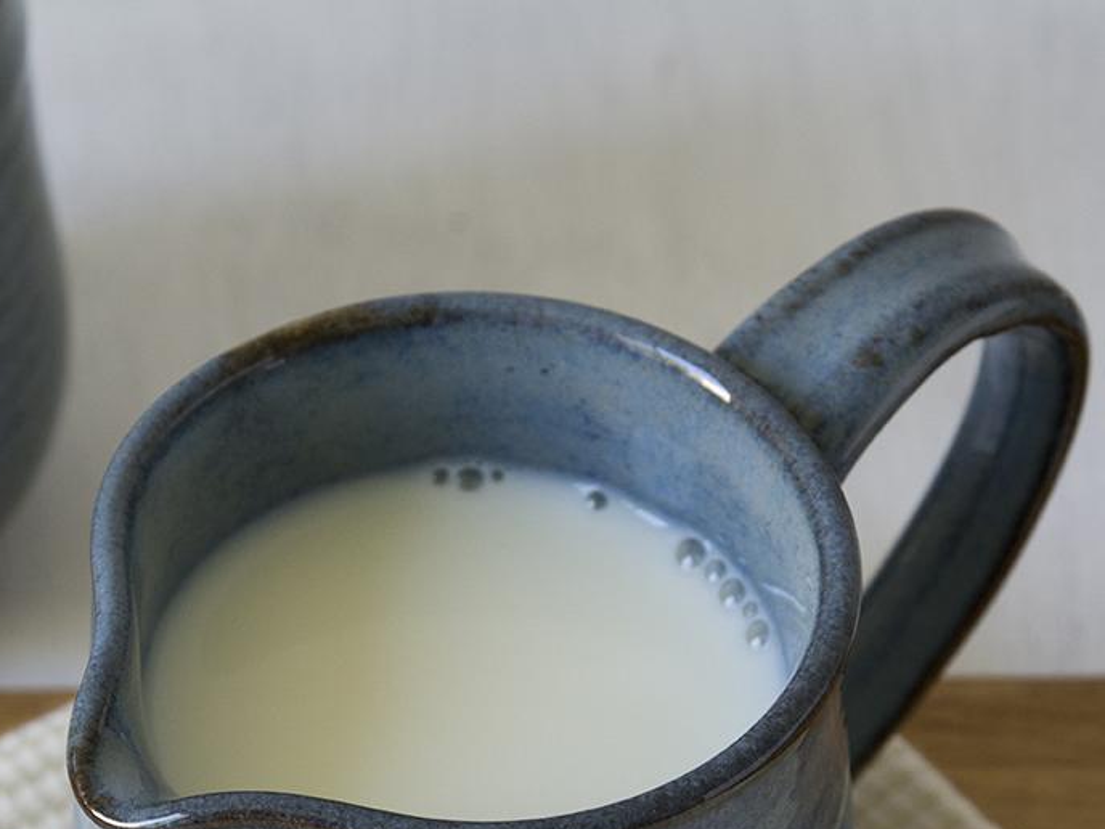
- What is the distance between the camera and the pitcher handle? Tell me briefly.
- About 41.8 cm.
- What's the distance from my viewpoint to pixel (1011, 757)? Answer in a sentence.
- The camera is 46.6 cm from pixel (1011, 757).
- Tell me how far into the scene pixel (259, 813) sits, measured from the camera. Tell me briefly.
- About 34.6 cm from the camera.
- Which one is less deep in the scene, pixel (36, 784) or pixel (322, 767)? Answer in a sentence.
- That would be pixel (322, 767).
